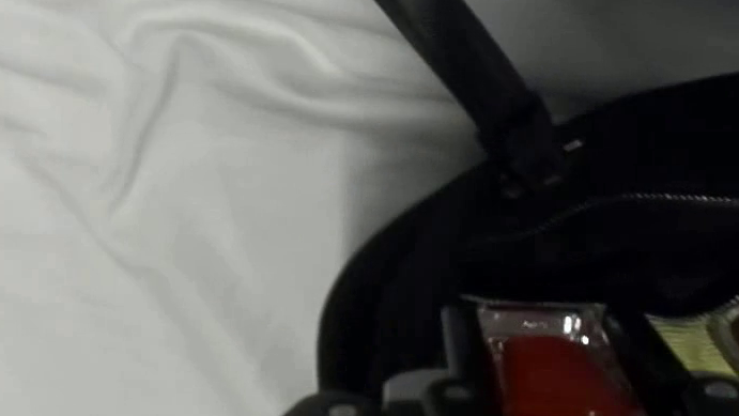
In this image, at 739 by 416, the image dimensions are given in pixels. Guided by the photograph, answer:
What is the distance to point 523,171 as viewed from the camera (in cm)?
19.5

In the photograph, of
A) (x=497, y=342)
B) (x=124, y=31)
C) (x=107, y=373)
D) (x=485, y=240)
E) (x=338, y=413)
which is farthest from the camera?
(x=107, y=373)

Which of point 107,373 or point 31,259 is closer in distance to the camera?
point 31,259

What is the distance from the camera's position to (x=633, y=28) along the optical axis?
0.901 feet

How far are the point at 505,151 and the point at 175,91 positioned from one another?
168mm

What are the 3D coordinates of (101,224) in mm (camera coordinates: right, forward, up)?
(-118, 350, -7)

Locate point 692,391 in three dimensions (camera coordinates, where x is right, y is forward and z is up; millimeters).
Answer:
(53, 126, -30)

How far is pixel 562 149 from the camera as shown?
0.657 feet

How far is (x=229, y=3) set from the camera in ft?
0.960

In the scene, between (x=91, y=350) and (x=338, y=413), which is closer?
(x=338, y=413)

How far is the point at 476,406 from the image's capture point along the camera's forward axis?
12.1 cm

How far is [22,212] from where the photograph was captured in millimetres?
354

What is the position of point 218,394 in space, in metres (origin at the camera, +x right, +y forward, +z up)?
(-0.074, 0.384, -0.091)

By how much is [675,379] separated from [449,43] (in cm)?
8.6

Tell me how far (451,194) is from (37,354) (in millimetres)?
268

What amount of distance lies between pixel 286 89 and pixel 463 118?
0.225 feet

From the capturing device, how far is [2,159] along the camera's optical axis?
34.3 cm

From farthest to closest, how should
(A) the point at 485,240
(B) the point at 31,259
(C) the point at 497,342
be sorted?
(B) the point at 31,259 → (A) the point at 485,240 → (C) the point at 497,342

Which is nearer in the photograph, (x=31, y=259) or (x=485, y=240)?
(x=485, y=240)

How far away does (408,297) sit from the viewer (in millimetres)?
217

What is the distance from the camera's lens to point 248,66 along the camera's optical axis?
0.994 ft

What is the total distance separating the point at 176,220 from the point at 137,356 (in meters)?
0.084

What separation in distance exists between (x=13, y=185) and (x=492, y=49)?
25.1cm
